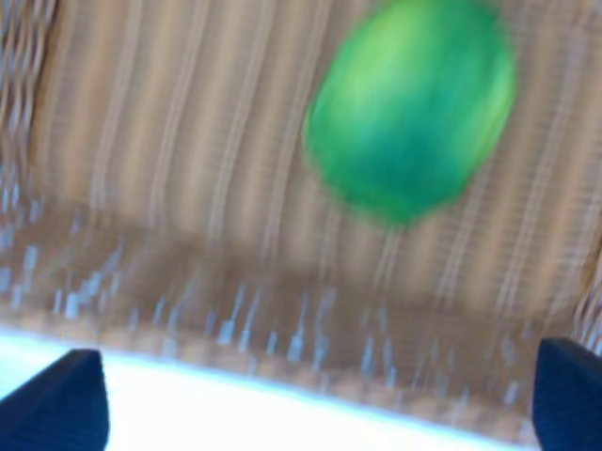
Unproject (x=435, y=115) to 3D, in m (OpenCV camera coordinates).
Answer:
(0.042, -0.035, 0.173)

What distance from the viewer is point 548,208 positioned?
23.4cm

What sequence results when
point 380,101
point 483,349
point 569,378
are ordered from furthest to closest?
point 483,349 → point 380,101 → point 569,378

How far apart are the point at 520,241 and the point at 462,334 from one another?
0.048m

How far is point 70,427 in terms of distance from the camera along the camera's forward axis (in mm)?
103

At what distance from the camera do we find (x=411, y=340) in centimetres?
20.9

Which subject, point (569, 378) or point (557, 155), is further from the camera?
point (557, 155)

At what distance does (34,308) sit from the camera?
7.09 inches

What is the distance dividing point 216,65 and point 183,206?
0.193 ft

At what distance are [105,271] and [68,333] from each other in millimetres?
32

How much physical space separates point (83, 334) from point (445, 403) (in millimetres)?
117

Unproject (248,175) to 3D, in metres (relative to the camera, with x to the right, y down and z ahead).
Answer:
(-0.021, -0.022, 0.232)

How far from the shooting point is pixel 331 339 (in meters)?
0.199

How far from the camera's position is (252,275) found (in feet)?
0.744

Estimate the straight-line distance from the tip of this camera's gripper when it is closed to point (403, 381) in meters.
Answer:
0.074

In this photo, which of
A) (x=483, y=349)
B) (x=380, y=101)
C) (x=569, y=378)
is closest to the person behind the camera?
(x=569, y=378)

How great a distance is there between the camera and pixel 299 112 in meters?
0.231

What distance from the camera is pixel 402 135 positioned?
0.577 ft

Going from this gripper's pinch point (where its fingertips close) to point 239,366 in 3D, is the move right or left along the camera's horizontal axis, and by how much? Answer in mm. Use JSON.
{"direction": "left", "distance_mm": 24}

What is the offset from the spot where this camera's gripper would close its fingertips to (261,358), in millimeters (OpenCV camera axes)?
(-17, 11, 64)

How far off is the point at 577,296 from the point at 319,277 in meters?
0.107

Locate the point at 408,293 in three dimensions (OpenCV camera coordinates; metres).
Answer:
(0.046, 0.027, 0.239)

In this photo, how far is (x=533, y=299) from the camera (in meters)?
0.238

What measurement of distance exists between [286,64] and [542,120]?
0.106m

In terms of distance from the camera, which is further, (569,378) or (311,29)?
(311,29)

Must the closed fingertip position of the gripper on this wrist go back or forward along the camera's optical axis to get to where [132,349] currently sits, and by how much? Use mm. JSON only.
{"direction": "forward", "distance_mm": 59}
